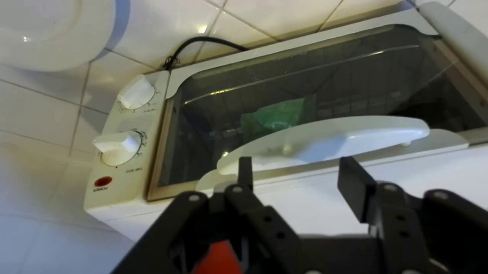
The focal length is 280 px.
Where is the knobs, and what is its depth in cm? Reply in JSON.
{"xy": [117, 147], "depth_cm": 24.9}
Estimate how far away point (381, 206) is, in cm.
10.4
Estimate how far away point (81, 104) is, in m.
0.402
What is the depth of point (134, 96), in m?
0.297
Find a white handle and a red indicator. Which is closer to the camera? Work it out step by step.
White handle: at (324, 138), depth ≈ 17.9 cm
Red indicator: at (102, 181), depth ≈ 24.4 cm
Comparison: 17.9 < 24.4
Closer: white handle
